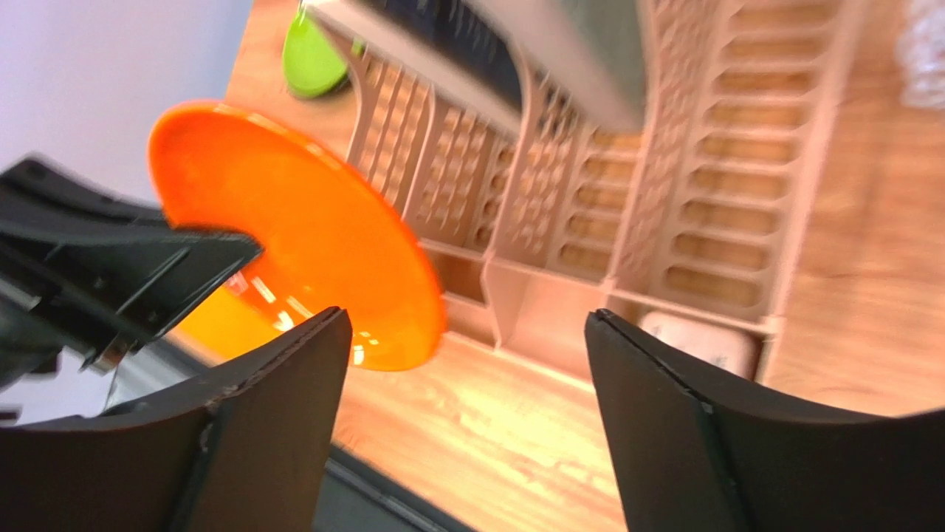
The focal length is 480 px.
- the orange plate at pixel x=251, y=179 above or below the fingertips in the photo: above
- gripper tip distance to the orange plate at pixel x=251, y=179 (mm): 121
